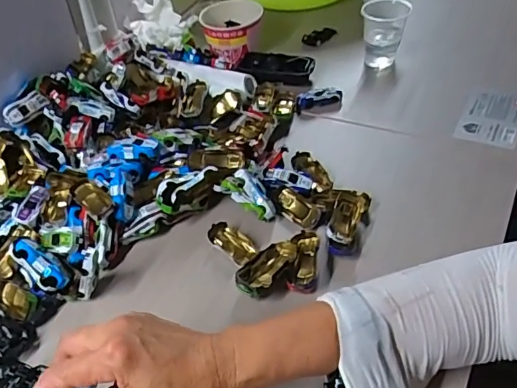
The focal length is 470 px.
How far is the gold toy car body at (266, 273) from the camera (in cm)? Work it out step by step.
Edges: (240, 290), (296, 245)
Actual size: about 7.1 cm
Size in the image = sqrt((296 - 240)^2 + (290 - 245)^2) = 72 px
Depth = focal length * actual size / size in the image = 470 * 7.1 / 72 = 46.3 cm
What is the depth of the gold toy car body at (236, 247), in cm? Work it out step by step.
Edges: (212, 224), (252, 259)
Actual size: about 5.7 cm
Size in the image = sqrt((252 - 212)^2 + (259 - 224)^2) = 53 px
Depth = focal length * actual size / size in the image = 470 * 5.7 / 53 = 50.5 cm
